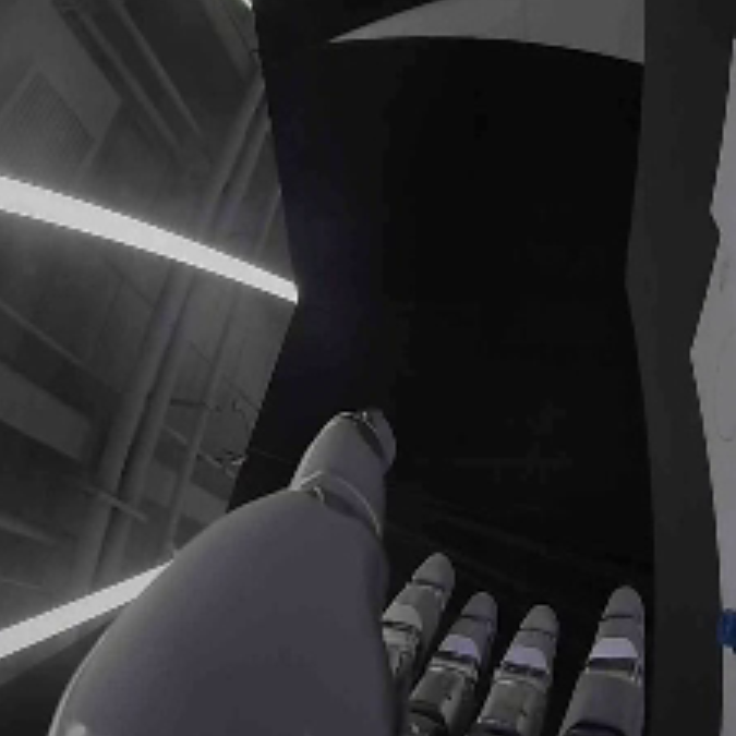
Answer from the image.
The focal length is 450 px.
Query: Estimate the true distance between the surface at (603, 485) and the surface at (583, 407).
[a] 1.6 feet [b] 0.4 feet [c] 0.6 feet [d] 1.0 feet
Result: [c] 0.6 feet
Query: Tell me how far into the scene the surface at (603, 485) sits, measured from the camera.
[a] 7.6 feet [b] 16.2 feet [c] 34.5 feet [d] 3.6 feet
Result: [d] 3.6 feet
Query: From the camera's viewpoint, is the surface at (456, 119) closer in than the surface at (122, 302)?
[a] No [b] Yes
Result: [b] Yes
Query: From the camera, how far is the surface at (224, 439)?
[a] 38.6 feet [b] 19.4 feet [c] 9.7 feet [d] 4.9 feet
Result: [c] 9.7 feet
